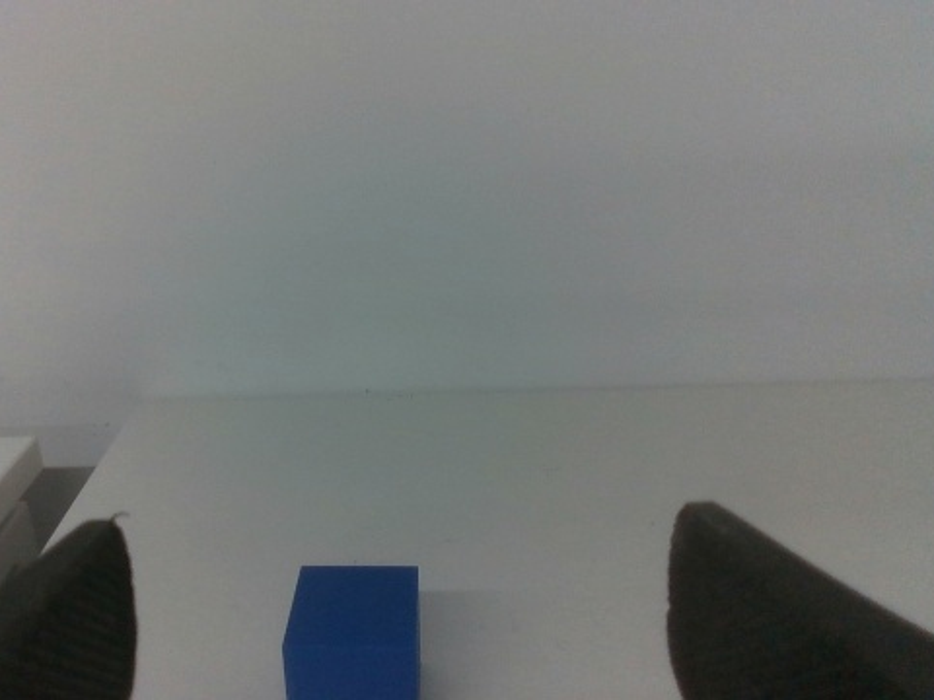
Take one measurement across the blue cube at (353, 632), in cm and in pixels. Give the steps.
Physical span ≈ 5.2 cm
Edge pixels: (287, 632), (419, 632)
Apparent span = 419 − 287 = 132 px
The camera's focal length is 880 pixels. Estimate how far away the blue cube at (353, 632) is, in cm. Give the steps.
Distance = focal length × physical span ÷ apparent span = 880 × 5.2 ÷ 132 = 34.7 cm
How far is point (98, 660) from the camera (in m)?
0.105
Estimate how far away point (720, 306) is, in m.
0.626
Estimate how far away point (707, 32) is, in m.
0.559
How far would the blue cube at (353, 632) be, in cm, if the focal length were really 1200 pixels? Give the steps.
Distance = focal length × physical span ÷ apparent span = 1200 × 5.2 ÷ 132 = 47.3 cm
